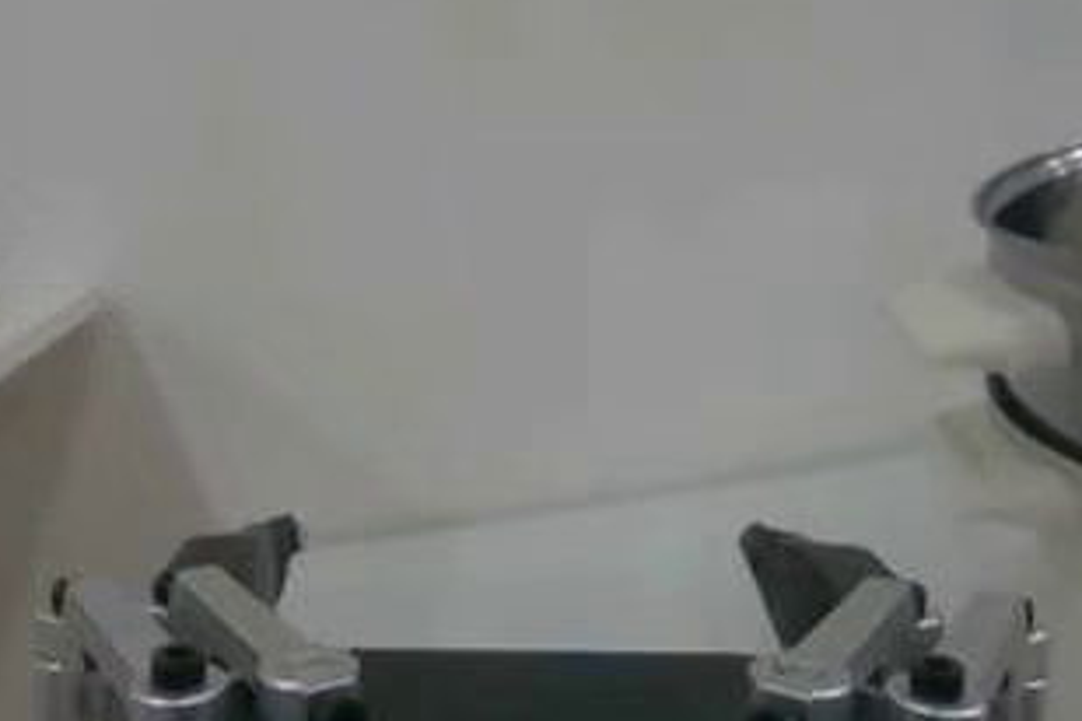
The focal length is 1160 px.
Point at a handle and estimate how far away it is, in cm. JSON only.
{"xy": [971, 320], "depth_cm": 40.4}
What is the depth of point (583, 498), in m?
0.765
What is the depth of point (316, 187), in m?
0.741
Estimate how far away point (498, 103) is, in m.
0.720
